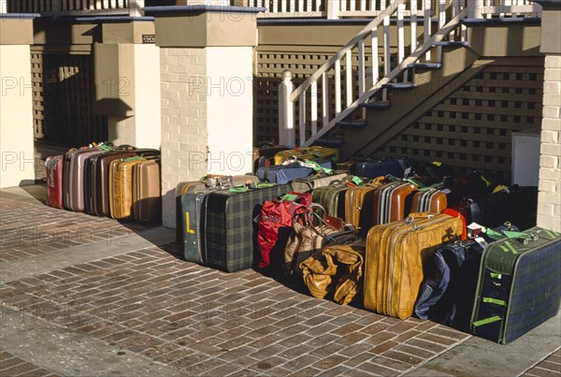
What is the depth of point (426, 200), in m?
9.500
